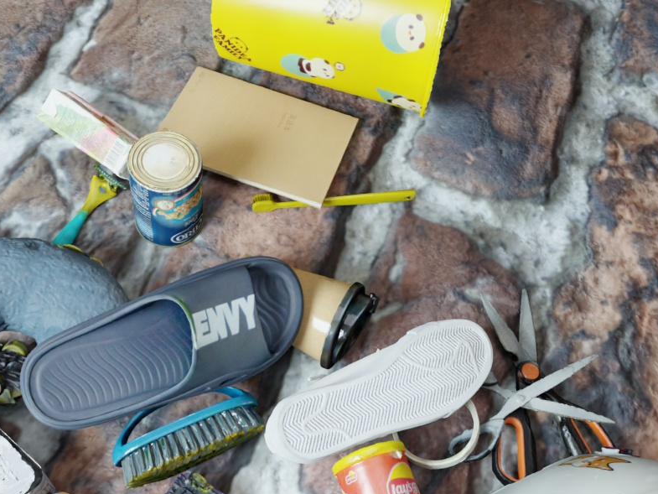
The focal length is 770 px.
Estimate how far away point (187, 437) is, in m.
0.697
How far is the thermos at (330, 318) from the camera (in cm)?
77.8
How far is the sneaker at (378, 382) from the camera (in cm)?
74.5
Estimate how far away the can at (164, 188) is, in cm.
80.3
